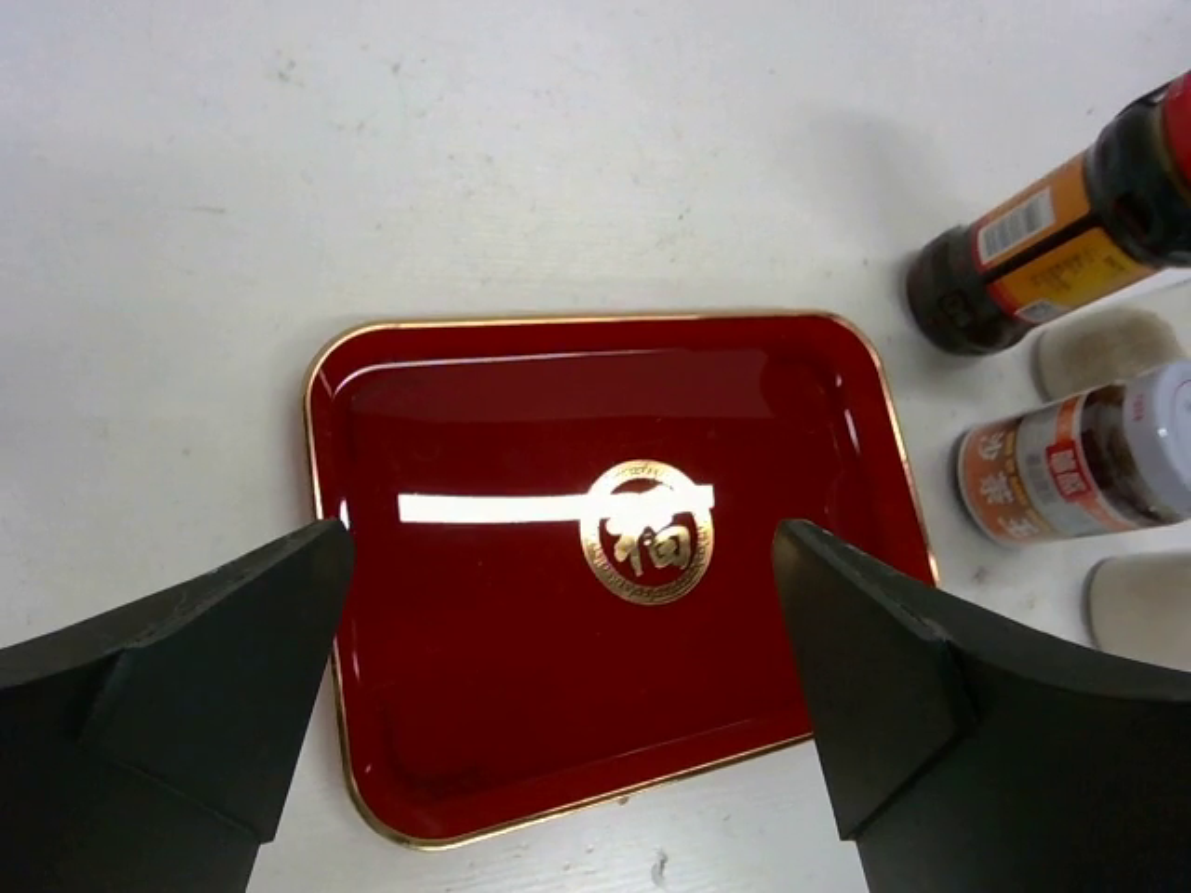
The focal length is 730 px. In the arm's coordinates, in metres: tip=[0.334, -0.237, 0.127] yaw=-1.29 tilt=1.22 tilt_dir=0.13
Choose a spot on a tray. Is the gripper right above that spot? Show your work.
Tray: pixel (468, 652)
Going straight down, the gripper lands at: (448, 597)
Error right in the picture ~ 0.007 m
Error up in the picture ~ -0.018 m
Picture right, in the arm's axes = (cos(yaw), sin(yaw)) = (cos(-1.29), sin(-1.29)) = (0.277, -0.961)
Picture up, in the arm's axes = (-sin(yaw), cos(yaw)) = (0.961, 0.277)
Move = error right * picture right + error up * picture up = 0.007 * (0.277, -0.961) + (-0.018) * (0.961, 0.277) = (-0.015, -0.012) m
Target = tip + move = (0.334, -0.237) + (-0.015, -0.012) = (0.319, -0.249) m
Distance to move = sqrt((-0.015)**2 + (-0.012)**2) = 0.019 m
Lined up (within 0.02 m)? 0.019 < 0.02, so yes
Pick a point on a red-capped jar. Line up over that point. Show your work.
Red-capped jar: pixel (1061, 231)
Going straight down, the gripper lands at: (448, 597)
Error right in the picture ~ 0.221 m
Error up in the picture ~ 0.143 m
Picture right, in the arm's axes = (cos(yaw), sin(yaw)) = (cos(-1.29), sin(-1.29)) = (0.277, -0.961)
Picture up, in the arm's axes = (-sin(yaw), cos(yaw)) = (0.961, 0.277)
Move = error right * picture right + error up * picture up = 0.221 * (0.277, -0.961) + 0.143 * (0.961, 0.277) = (0.199, -0.173) m
Target = tip + move = (0.334, -0.237) + (0.199, -0.173) = (0.533, -0.410) m
Distance to move = sqrt(0.199**2 + (-0.173)**2) = 0.264 m
Lined up before moving (within 0.02 m)? 0.264 >= 0.02, so no
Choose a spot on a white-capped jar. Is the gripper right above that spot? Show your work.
White-capped jar: pixel (1080, 456)
Going straight down, the gripper lands at: (448, 597)
Error right in the picture ~ 0.233 m
Error up in the picture ~ 0.056 m
Picture right, in the arm's axes = (cos(yaw), sin(yaw)) = (cos(-1.29), sin(-1.29)) = (0.277, -0.961)
Picture up, in the arm's axes = (-sin(yaw), cos(yaw)) = (0.961, 0.277)
Move = error right * picture right + error up * picture up = 0.233 * (0.277, -0.961) + 0.056 * (0.961, 0.277) = (0.118, -0.208) m
Target = tip + move = (0.334, -0.237) + (0.118, -0.208) = (0.452, -0.445) m
Distance to move = sqrt(0.118**2 + (-0.208)**2) = 0.239 m
Lined up (within 0.02 m)? 0.239 >= 0.02, so no
